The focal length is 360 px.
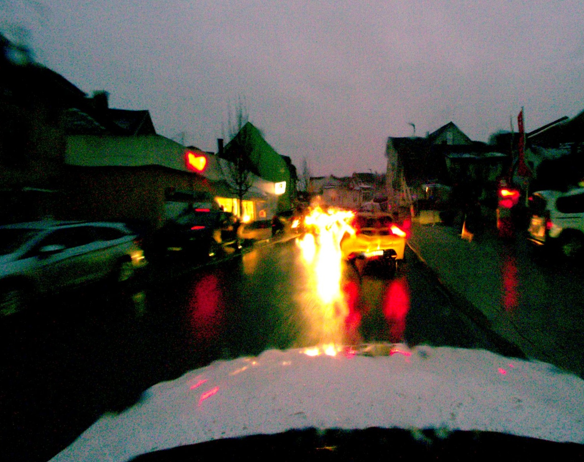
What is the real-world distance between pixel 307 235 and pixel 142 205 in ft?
39.5

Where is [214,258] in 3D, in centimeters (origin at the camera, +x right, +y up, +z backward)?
(-247, -90, -1305)

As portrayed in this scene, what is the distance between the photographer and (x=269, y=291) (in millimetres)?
7318

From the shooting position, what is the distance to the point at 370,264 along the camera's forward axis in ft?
28.5

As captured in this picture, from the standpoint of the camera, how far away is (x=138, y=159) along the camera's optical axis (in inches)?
699

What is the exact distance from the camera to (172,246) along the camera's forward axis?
12715 mm

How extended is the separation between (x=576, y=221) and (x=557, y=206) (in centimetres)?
59

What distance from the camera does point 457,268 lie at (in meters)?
8.01

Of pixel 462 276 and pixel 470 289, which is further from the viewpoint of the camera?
pixel 462 276

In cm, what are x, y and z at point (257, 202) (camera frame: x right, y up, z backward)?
(-282, 252, -3330)

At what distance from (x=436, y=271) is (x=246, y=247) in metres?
10.1

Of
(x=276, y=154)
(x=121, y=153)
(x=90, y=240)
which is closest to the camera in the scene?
(x=90, y=240)

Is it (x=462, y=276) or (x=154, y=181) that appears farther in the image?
(x=154, y=181)

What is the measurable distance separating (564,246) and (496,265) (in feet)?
7.38

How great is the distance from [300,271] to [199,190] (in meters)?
14.6

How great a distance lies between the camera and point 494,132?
55.7 m

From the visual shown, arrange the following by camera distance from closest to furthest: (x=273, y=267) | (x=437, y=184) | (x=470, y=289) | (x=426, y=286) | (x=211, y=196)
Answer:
(x=470, y=289), (x=426, y=286), (x=273, y=267), (x=211, y=196), (x=437, y=184)

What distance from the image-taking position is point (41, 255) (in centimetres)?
718

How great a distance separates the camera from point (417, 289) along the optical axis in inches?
254

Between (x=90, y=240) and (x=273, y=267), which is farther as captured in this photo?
(x=273, y=267)

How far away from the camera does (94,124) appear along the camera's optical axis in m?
22.6

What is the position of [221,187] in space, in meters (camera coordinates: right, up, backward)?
(-4.30, 2.79, -24.48)

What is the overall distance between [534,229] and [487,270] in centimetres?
334
